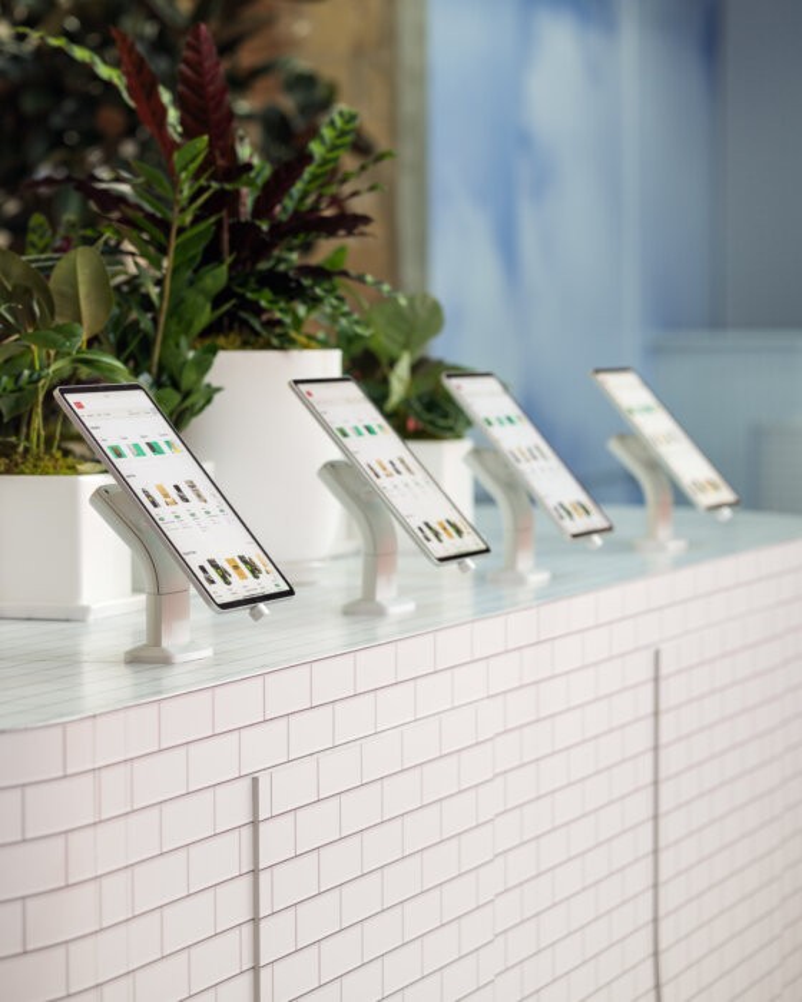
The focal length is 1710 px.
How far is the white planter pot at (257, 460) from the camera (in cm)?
264.6
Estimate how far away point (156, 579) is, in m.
1.895
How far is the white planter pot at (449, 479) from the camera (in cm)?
303.1
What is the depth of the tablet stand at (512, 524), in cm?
257.8
